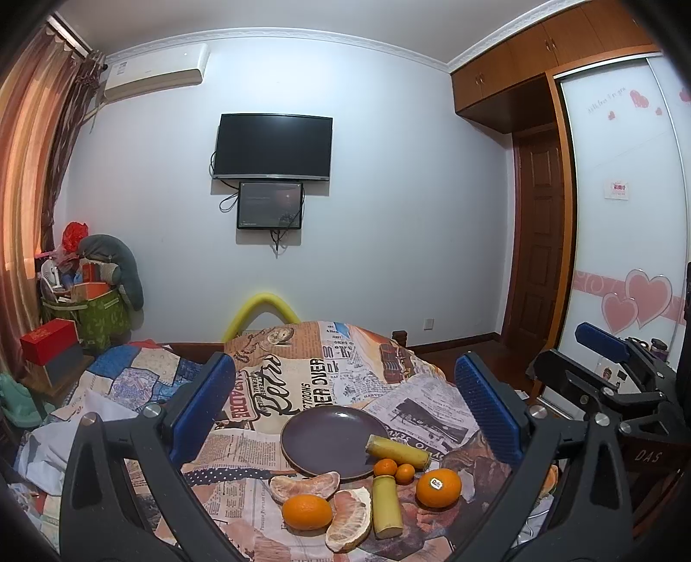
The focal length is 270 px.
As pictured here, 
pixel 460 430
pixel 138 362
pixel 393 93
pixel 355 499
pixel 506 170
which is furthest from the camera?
pixel 506 170

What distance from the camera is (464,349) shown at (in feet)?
7.02

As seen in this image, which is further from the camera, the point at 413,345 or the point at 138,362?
the point at 413,345

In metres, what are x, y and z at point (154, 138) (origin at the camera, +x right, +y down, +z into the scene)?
(-1.282, -0.934, 1.247)

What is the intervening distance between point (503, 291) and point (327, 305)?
168.8cm

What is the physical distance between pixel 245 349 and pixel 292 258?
930mm

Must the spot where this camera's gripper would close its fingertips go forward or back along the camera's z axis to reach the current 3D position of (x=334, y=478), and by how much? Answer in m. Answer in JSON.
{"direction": "forward", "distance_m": 0.177}

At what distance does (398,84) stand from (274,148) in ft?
3.68

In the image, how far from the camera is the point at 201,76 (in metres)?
1.20

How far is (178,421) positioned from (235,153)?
5.428 ft

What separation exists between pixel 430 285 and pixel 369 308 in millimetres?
526

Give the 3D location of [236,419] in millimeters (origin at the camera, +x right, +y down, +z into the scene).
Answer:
(-217, 277, 438)

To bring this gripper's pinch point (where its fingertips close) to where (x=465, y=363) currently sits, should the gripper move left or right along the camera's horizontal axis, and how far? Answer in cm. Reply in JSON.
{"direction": "right", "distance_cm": 5.1}

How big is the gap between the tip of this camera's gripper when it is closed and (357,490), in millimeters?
324

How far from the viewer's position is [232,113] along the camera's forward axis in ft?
4.30

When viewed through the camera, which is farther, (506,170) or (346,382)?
(506,170)

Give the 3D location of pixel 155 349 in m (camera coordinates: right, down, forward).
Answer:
(-0.824, 0.306, 0.899)

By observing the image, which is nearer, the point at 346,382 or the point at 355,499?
the point at 355,499

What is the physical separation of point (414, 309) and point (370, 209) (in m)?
0.83

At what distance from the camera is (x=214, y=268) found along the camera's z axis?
1538mm

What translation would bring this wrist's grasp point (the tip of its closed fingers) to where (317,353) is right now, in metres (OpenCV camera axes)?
(-0.090, 0.195, 0.667)

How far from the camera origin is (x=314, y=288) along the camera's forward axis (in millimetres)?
1747

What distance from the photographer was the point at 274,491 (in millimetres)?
269

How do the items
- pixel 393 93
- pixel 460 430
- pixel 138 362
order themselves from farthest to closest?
pixel 393 93, pixel 138 362, pixel 460 430

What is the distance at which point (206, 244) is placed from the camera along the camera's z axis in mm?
1496

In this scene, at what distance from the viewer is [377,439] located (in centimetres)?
37.1

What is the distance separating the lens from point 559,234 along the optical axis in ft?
5.13
